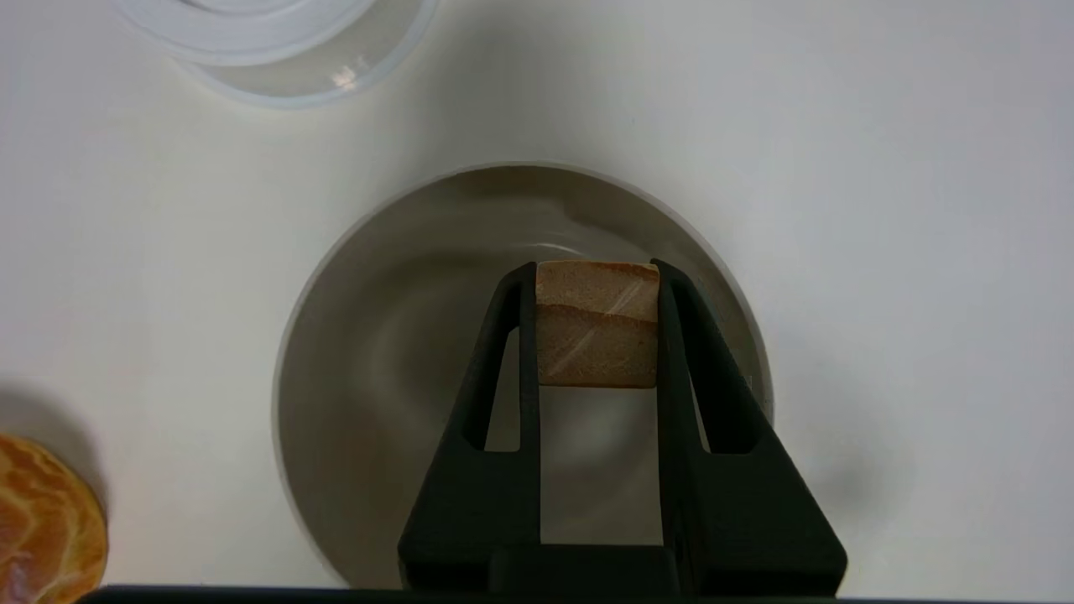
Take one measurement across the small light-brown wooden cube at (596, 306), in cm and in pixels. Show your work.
Actual size ~ 2.8 cm
Opposite edges: (595, 387), (598, 262)
Size in pixels = sqrt((598 - 595)**2 + (387 - 262)**2) = 125 px
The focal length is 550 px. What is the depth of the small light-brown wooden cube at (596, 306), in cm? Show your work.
Distance from the camera = focal length * actual size / size in pixels = 550 * 2.8 / 125 = 12.3 cm
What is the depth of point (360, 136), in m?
0.196
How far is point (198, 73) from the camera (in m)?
0.198
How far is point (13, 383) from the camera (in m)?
0.181
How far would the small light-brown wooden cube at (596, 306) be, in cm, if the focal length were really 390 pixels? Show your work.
Distance from the camera = focal length * actual size / size in pixels = 390 * 2.8 / 125 = 8.7 cm
